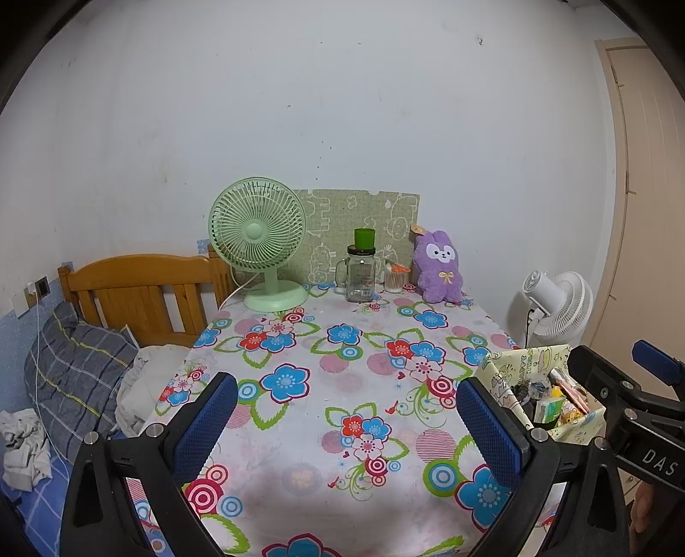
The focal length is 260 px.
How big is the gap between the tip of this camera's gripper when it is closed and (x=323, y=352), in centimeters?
37.8

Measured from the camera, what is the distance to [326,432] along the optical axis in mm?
328

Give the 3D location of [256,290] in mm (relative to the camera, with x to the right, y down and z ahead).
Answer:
(-248, -24, 709)

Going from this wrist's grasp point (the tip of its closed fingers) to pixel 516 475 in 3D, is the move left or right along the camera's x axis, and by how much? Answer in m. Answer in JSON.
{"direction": "right", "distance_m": 0.052}

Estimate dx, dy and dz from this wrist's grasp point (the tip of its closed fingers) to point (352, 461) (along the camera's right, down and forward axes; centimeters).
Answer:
(0.9, 16.8, 15.6)

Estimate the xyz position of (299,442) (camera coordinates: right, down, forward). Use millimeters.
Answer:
(-61, 190, 311)

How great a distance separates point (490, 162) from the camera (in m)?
0.69

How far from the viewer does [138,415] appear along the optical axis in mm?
412

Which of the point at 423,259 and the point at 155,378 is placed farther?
the point at 423,259

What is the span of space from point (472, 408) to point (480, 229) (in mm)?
844

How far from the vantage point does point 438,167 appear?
694 mm

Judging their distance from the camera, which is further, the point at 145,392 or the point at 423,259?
the point at 423,259

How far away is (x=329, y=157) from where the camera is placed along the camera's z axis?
669 millimetres

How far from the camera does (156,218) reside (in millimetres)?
684

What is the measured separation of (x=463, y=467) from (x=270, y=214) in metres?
0.56

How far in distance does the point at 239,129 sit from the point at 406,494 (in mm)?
893

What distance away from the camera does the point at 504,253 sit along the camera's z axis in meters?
0.82

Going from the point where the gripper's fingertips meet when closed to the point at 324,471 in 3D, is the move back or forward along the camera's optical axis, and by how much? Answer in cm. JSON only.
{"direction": "forward", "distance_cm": 14.1}

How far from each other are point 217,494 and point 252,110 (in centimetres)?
86.7

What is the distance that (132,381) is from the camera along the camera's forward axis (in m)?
0.58

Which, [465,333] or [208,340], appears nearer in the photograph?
[208,340]

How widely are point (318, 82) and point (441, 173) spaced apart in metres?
0.46

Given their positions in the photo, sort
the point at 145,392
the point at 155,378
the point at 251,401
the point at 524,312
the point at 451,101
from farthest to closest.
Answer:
the point at 524,312 > the point at 451,101 > the point at 155,378 > the point at 145,392 > the point at 251,401

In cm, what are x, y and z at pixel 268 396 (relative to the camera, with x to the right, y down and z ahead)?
(-12.1, 15.4, 38.6)

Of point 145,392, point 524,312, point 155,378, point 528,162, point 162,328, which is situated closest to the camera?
point 145,392

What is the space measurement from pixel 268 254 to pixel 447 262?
18.84 inches

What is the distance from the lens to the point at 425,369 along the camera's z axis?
450 millimetres
